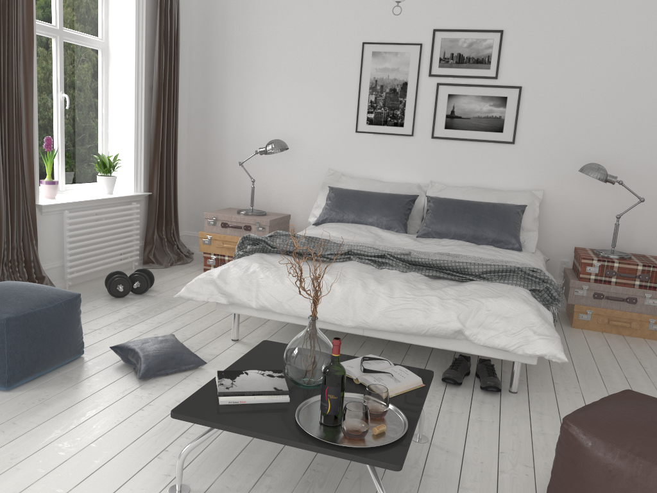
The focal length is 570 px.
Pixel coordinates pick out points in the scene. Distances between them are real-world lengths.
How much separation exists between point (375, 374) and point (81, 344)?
5.66ft

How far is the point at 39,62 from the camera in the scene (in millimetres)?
4410

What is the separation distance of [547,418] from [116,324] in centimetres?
264

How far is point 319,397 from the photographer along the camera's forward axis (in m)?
2.14

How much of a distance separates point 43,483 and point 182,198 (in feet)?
13.7

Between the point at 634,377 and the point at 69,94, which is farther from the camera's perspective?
the point at 69,94

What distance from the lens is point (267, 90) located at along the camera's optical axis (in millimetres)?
5553

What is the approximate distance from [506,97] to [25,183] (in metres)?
3.84

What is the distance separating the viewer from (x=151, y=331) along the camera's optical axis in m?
3.62

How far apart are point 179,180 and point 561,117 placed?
12.1 feet

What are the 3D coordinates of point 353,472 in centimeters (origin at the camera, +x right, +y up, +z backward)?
(10, -89, -223)

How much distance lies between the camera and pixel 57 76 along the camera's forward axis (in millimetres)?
4575

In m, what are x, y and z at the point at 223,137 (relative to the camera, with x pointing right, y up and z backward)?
(-1.06, 1.11, -5.77)

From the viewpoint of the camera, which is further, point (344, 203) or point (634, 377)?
point (344, 203)

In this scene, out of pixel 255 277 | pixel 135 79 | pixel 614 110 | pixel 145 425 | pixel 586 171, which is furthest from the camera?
pixel 135 79

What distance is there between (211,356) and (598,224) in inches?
136

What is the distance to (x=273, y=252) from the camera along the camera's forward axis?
371 centimetres

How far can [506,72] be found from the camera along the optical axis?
4.88 meters

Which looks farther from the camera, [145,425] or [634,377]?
[634,377]

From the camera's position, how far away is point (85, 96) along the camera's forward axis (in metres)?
4.92

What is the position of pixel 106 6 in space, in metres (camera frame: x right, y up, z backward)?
(-1.95, 2.11, -4.99)

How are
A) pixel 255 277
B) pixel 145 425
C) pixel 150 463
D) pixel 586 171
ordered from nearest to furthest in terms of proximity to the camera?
pixel 150 463 → pixel 145 425 → pixel 255 277 → pixel 586 171

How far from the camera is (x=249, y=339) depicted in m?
3.60
